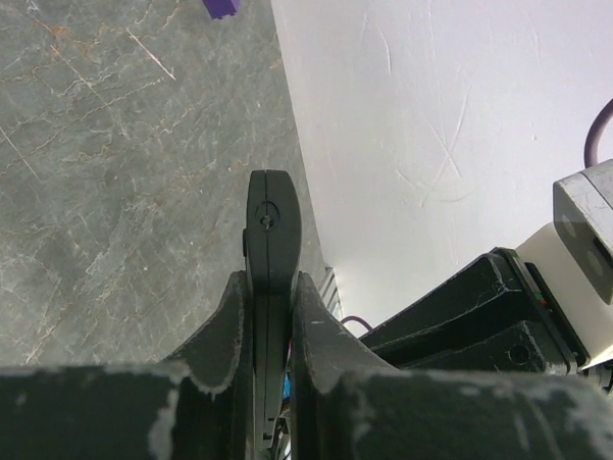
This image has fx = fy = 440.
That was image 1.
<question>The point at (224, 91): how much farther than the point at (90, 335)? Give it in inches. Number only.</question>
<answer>9</answer>
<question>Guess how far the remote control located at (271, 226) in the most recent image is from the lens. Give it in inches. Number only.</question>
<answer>4</answer>
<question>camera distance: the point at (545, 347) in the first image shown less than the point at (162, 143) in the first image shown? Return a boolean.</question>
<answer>true</answer>
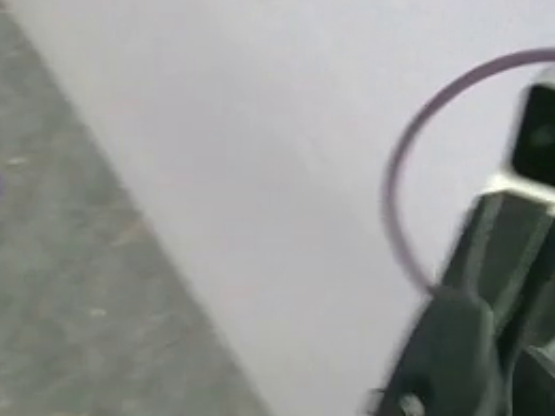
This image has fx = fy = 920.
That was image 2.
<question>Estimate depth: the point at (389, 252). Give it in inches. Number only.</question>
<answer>34</answer>
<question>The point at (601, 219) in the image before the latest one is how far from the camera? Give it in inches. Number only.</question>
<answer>6</answer>
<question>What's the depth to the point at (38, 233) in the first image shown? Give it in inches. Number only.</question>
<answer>10</answer>
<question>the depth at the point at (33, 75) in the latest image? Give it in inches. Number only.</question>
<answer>35</answer>
